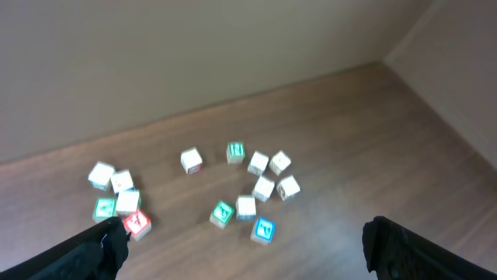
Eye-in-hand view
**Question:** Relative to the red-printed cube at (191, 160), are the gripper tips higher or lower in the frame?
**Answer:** In the frame, the gripper tips appear lower than the red-printed cube at (191, 160).

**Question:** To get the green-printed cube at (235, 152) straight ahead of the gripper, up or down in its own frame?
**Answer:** In the gripper's frame, the vertical direction toward the green-printed cube at (235, 152) is down.

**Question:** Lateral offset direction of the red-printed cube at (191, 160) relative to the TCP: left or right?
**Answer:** Relative to the gripper, the red-printed cube at (191, 160) is on the left.

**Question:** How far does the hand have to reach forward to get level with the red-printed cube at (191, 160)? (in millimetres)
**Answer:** For the fingertips to be even with the red-printed cube at (191, 160), the arm must advance 325 millimeters.

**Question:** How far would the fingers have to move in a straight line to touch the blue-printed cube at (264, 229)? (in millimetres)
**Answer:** The blue-printed cube at (264, 229) lies roughly 345 millimeters from the fingertips.

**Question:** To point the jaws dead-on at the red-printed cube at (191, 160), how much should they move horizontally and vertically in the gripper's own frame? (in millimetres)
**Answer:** In the gripper frame, pointing the fingers straight at the red-printed cube at (191, 160) calls for a shift of 104 millimeters left and 162 millimeters down.

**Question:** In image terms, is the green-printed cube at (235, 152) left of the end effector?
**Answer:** yep

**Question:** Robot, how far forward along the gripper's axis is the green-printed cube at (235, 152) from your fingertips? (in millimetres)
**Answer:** The green-printed cube at (235, 152) lies ahead of the gripper tips, along the gripper axis, by 361 millimeters.

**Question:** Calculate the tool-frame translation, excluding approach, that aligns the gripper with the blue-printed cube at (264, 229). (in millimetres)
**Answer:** In the end effector's frame, pointing the fingers straight at the blue-printed cube at (264, 229) calls for a shift of 26 millimeters right and 245 millimeters down.

